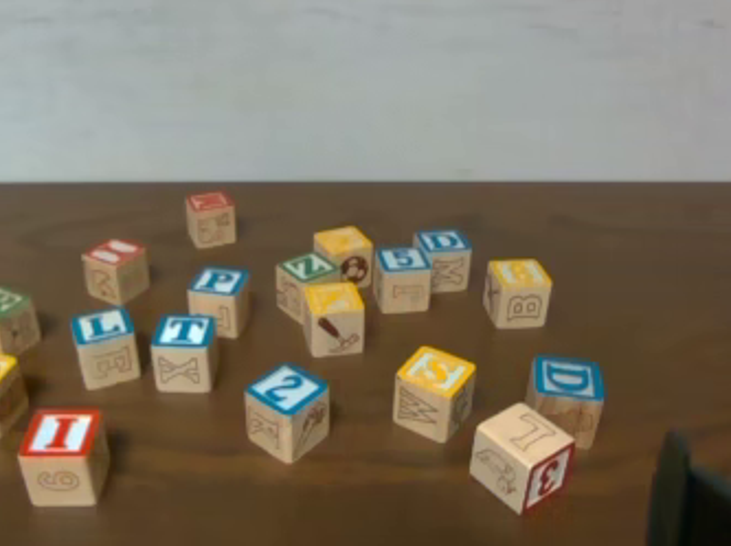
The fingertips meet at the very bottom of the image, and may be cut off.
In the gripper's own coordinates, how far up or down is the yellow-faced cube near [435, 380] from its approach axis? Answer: You'd move 11.5 cm down.
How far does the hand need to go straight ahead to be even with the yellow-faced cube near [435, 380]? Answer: I'd say 21.9 cm.
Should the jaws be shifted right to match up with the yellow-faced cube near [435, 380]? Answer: Yes
